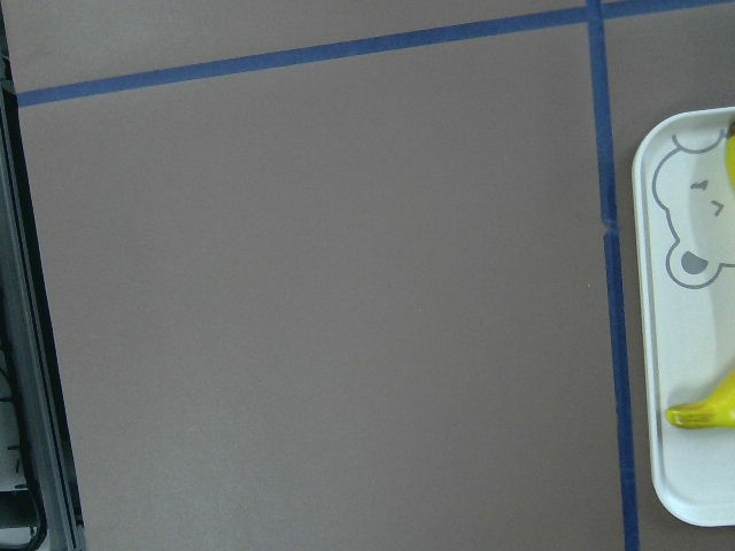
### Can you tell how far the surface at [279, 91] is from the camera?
The depth is 35.7 cm.

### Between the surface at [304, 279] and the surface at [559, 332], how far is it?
About 17.4 cm, straight-line.

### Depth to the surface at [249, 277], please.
About 36.9 cm.

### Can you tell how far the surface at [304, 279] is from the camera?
That's 36.6 cm.

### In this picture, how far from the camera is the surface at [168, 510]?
It's about 38.9 cm away.

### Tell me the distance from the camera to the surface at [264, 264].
36.8 cm, roughly.

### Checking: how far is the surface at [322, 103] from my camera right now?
Maybe 35.5 cm.

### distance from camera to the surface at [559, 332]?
35.2 cm, roughly.

